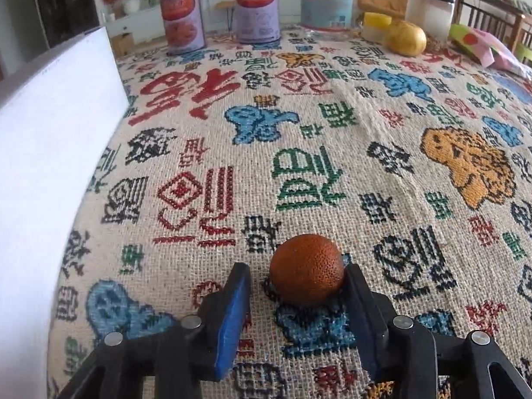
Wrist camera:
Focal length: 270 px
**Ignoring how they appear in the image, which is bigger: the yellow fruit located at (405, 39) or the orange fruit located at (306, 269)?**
yellow fruit

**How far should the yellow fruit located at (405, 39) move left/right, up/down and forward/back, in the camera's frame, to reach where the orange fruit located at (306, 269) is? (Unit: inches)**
left by 6.0 / down by 10.2 / back by 8.0

